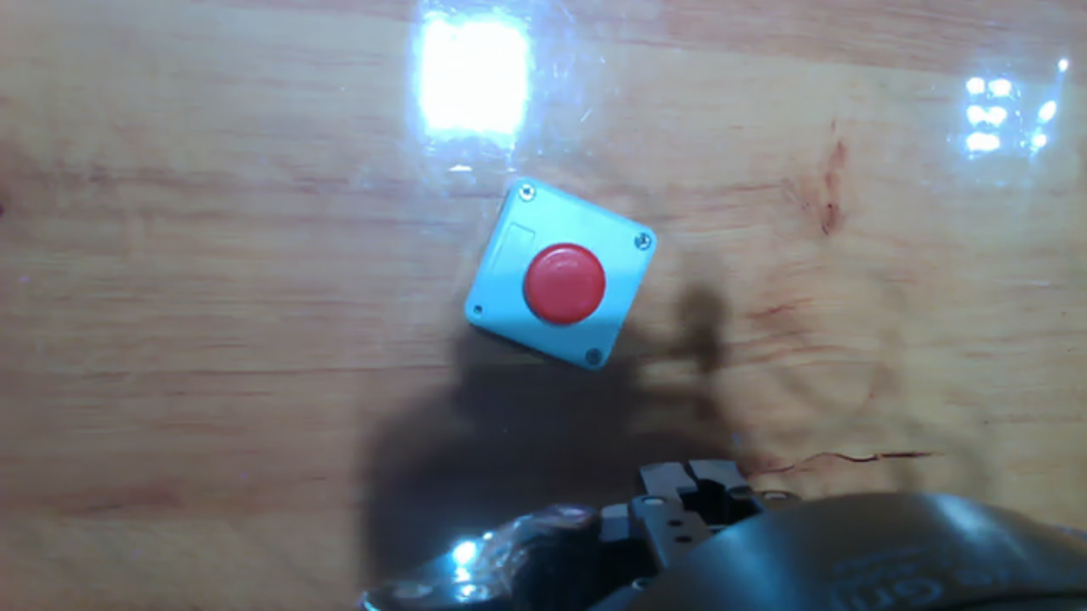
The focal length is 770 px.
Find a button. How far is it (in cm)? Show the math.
Pixel: (564, 279)
Endpoints: (525, 283), (605, 283)
Span in pixels = 605 - 525 = 80 px
True span ~ 3.5 cm
Depth = focal length * true span / span in pixels = 770 * 3.5 / 80 = 33.7 cm
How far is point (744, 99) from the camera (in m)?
0.416
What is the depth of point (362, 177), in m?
0.405
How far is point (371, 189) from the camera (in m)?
0.407
